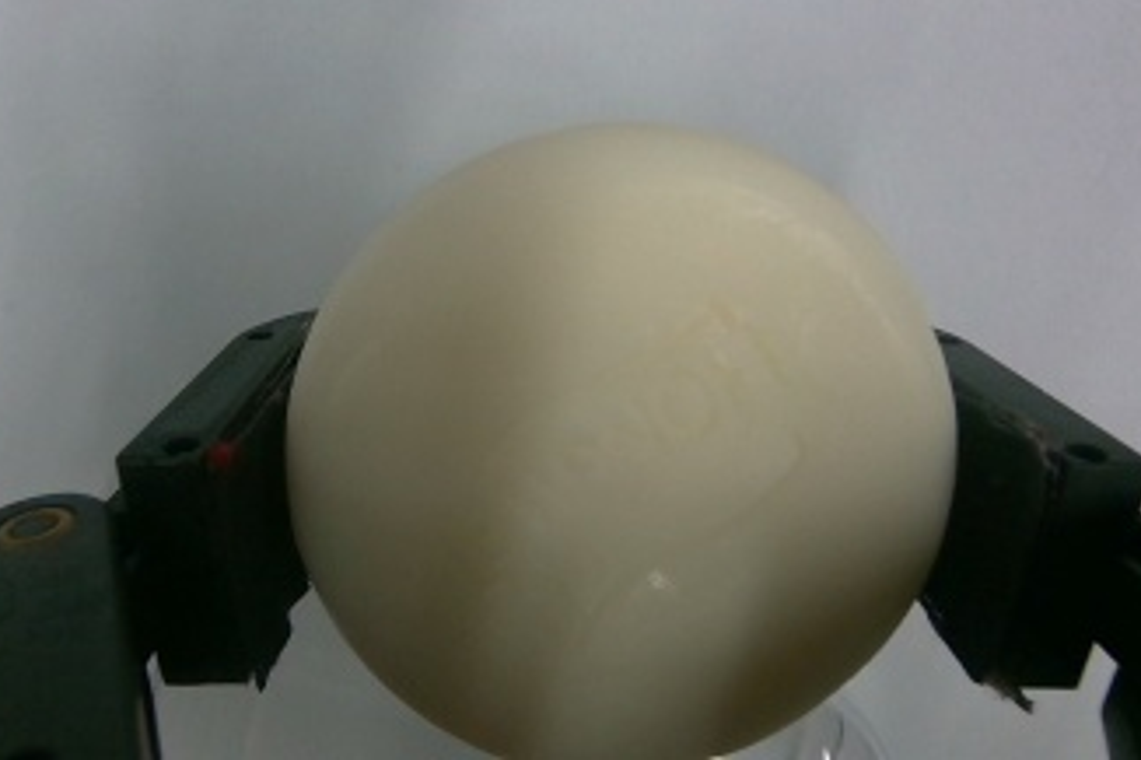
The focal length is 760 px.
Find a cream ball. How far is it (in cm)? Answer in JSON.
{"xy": [621, 408], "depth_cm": 6.7}
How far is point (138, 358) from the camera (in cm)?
13.1
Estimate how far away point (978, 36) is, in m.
0.117
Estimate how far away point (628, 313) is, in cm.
6.6
